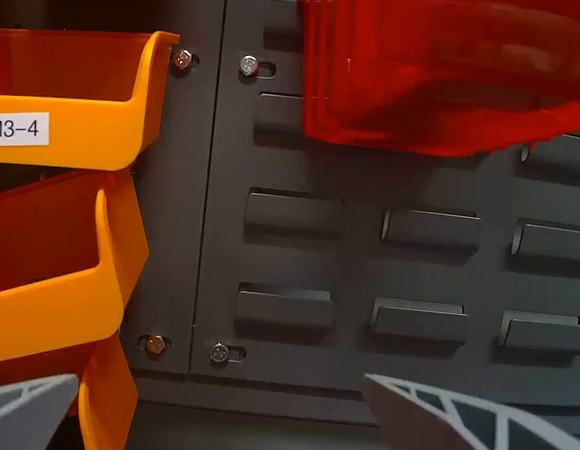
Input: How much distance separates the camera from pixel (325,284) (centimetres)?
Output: 24.5 centimetres.
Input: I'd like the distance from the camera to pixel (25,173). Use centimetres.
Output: 22.2 centimetres.
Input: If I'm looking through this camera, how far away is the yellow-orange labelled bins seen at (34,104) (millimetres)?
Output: 152 millimetres.
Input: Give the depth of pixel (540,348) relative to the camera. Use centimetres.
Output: 25.7 centimetres.
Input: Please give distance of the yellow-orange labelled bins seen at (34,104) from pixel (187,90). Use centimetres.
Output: 9.8 centimetres.
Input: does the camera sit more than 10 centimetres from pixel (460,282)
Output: Yes.
